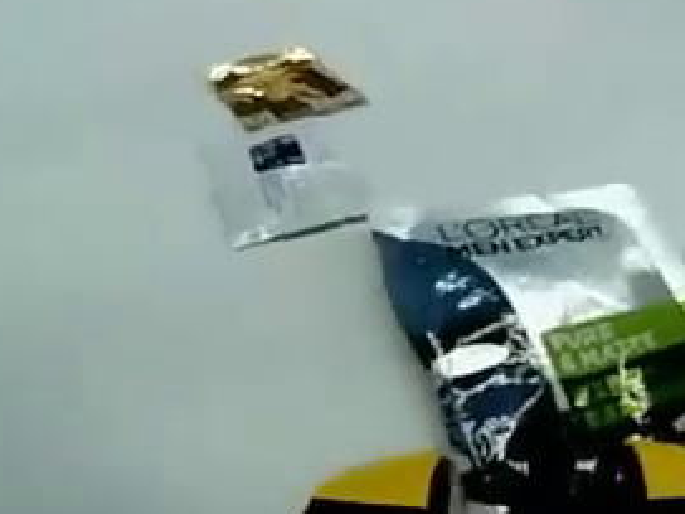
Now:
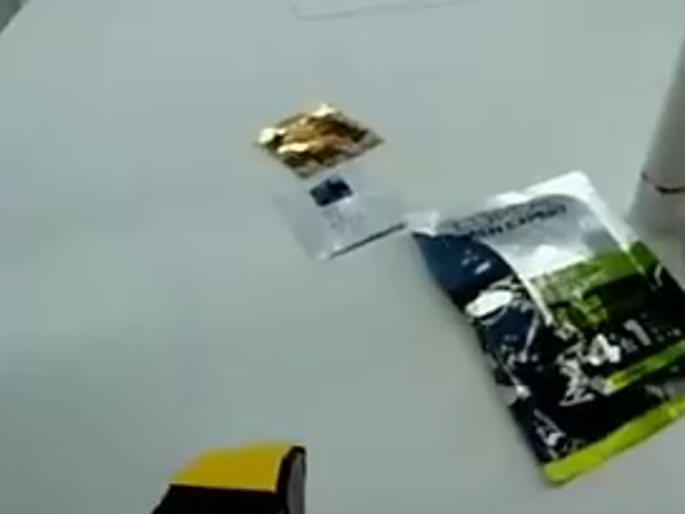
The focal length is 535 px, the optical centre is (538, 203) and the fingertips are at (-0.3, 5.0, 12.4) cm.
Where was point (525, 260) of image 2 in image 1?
[535, 299]
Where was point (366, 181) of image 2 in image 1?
[327, 148]
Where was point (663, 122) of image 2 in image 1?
out of view
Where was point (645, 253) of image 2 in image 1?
out of view
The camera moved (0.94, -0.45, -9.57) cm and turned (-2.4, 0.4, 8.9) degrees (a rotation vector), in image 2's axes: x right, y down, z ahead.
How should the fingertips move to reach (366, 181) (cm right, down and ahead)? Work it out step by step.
Same point in image 1: (327, 148)
Lens distortion: small
Without the rotation = (327, 148) rotated by (2.4, -0.4, -8.9) degrees = (314, 159)
Parallax in x = 314 − 366 = -52 px
Pixels from centre = 314 − 538 = -224 px
Depth = (focal length × move right − pixels from centre × move ahead) / parallax = (535 × 0.94 − (-224) × (-9.57)) / (-52) = (502.9 − 2143.68) / (-52) = -1640.78 / (-52) = 31.6 cm
Right of the camera ≈ -10.5 cm
Down from the camera ≈ -1.4 cm
From the fingertips = (right, down, depth) − fingertips = (-10.5, -1.4, 31.6) − (-0.3, 5.0, 12.4) = (-10.2, -6.4, 19.2) cm
Between the fingers? no
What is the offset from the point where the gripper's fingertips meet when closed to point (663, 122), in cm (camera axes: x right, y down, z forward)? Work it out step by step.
Same point in image 1: out of view, so can't triangulate
Estimated depth ≈ 28.1 cm
Right of the camera ≈ 6.8 cm
Down from the camera ≈ -4.4 cm
From the fingertips = (right, down, depth) − fingertips = (6.8, -4.4, 28.1) − (-0.3, 5.0, 12.4) = (7.1, -9.4, 15.7) cm
Between the fingers? no
